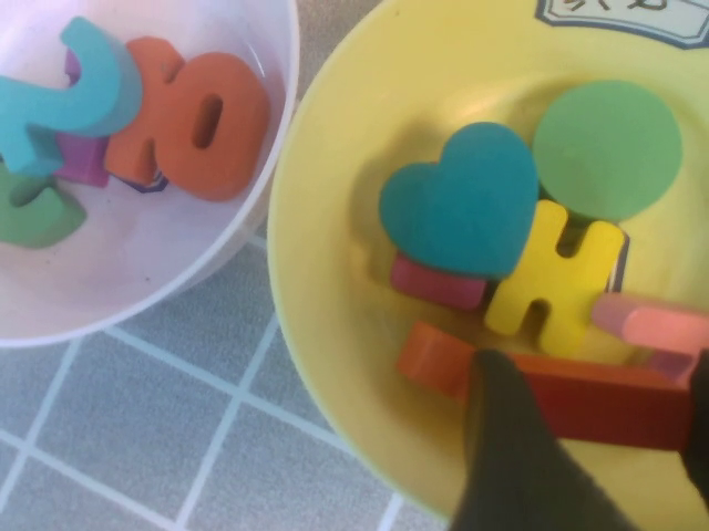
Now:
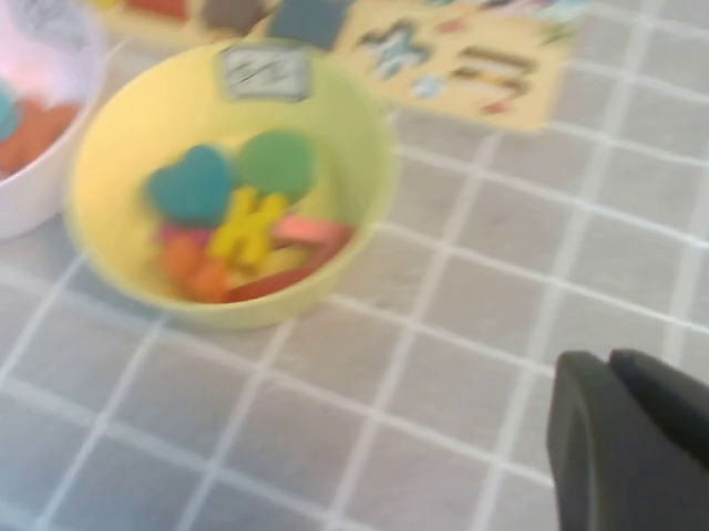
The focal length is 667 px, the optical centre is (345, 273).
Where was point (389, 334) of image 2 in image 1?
out of view
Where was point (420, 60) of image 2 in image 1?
out of view
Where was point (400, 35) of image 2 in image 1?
out of view
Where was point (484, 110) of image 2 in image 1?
out of view
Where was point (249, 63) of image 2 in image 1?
out of view
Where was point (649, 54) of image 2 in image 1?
out of view
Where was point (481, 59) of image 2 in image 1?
out of view
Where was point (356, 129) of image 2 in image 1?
out of view
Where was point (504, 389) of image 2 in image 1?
out of view
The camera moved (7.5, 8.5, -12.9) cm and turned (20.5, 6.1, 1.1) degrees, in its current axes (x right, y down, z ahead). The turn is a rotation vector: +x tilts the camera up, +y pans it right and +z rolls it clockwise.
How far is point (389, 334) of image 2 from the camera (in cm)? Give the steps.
In image 1: out of view, so can't triangulate
Depth by eye: about 26.7 cm
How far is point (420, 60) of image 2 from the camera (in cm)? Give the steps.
In image 1: out of view, so can't triangulate
Depth by eye: about 32.7 cm
